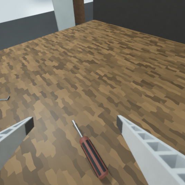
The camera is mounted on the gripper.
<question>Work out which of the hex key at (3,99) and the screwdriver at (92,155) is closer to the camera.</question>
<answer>The screwdriver is closer to the camera.</answer>
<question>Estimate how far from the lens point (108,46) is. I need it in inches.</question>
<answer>I'd estimate 19.3 inches.</answer>
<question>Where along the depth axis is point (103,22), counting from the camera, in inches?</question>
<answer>Point (103,22) sits about 28.3 inches away.</answer>
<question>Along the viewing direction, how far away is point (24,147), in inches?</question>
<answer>I'd say 8.3 inches.</answer>
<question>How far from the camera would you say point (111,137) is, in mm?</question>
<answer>Around 224 millimeters.</answer>
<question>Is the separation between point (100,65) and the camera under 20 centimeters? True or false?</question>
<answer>False</answer>
